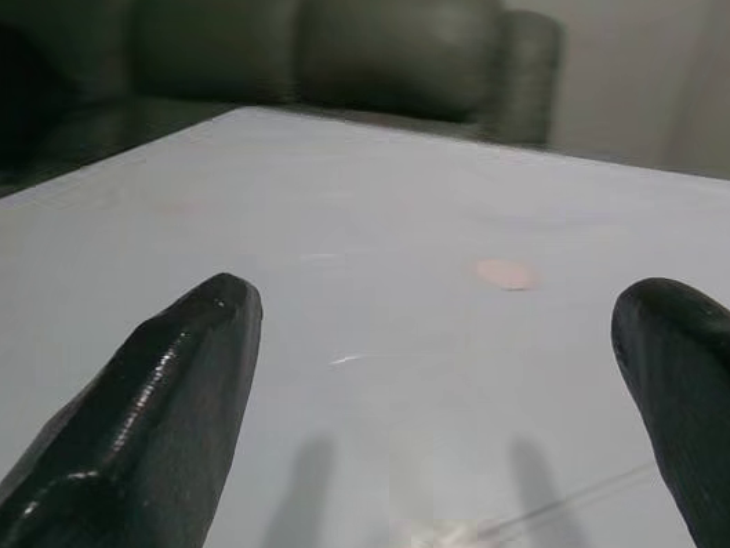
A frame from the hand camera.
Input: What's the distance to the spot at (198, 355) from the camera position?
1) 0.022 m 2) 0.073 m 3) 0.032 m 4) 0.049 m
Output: 2
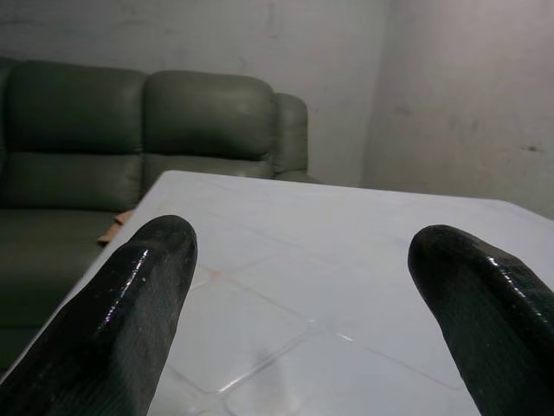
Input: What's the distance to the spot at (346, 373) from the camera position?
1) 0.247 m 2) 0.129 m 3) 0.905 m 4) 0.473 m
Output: 1
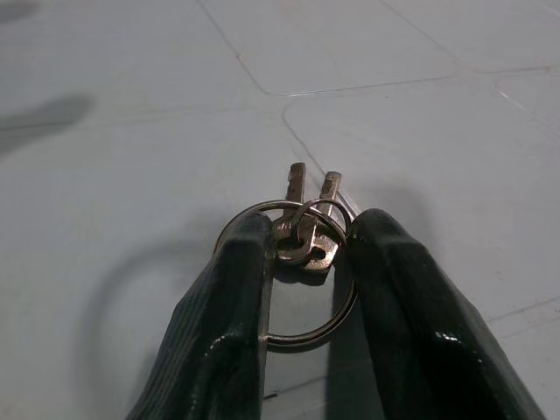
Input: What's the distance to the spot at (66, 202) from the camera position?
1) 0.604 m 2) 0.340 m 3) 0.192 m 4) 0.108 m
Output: 4
